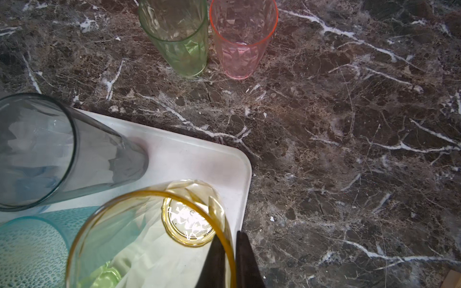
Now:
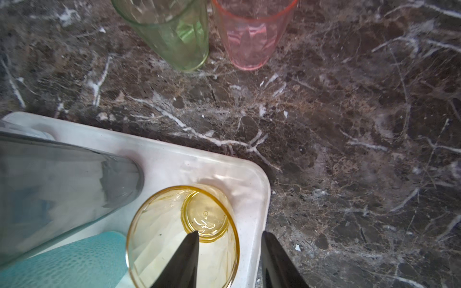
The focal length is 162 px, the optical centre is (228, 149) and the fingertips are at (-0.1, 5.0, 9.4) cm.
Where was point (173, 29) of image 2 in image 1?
[184, 45]
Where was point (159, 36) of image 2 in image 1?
[173, 50]
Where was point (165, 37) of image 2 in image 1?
[177, 50]
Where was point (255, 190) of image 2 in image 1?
[239, 172]
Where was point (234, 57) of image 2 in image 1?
[227, 68]
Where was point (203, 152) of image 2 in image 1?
[199, 140]
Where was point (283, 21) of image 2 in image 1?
[263, 45]
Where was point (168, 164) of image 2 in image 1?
[169, 150]
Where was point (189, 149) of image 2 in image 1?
[188, 138]
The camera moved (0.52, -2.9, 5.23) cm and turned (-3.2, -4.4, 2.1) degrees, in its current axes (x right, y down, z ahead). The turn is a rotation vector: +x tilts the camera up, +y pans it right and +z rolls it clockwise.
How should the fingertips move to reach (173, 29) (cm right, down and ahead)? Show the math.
In image 1: (184, 45)
Lens distortion: small
With the camera's turn undone = (184, 45) rotated by (3.2, 4.4, -2.1) degrees = (192, 35)
Shift in x = 192 − 173 = 19 px
Pixels from centre = 192 − 228 = -36 px
Depth = (focal length × move right − pixels from centre × move ahead) ÷ shift = (162 × 0.52 − (-36) × 5.23) ÷ 19 = (84.24 − (-188.28)) ÷ 19 = 272.52 ÷ 19 = 14.3 cm
Right of the camera ≈ -4.8 cm
Down from the camera ≈ -9.9 cm
Offset = (right, down, depth) − fingertips = (-4.8, -9.9, 14.3) − (-0.1, 5.0, 9.4) = (-4.7, -14.9, 4.9) cm
If I closed now, would that point be between the fingertips? no
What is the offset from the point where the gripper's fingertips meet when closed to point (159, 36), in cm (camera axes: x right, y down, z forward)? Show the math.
In image 1: (173, 50)
Lens distortion: small
With the camera's turn undone = (173, 50) rotated by (3.2, 4.4, -2.1) degrees = (181, 42)
Shift in x = 181 − 159 = 22 px
Pixels from centre = 181 − 228 = -47 px
Depth = (focal length × move right − pixels from centre × move ahead) ÷ shift = (162 × 0.52 − (-47) × 5.23) ÷ 22 = (84.24 − (-245.81)) ÷ 22 = 330.05 ÷ 22 = 15.0 cm
Right of the camera ≈ -6.4 cm
Down from the camera ≈ -9.8 cm
Offset = (right, down, depth) − fingertips = (-6.4, -9.8, 15.0) − (-0.1, 5.0, 9.4) = (-6.3, -14.8, 5.6) cm
If I closed now, would that point be between the fingertips? no
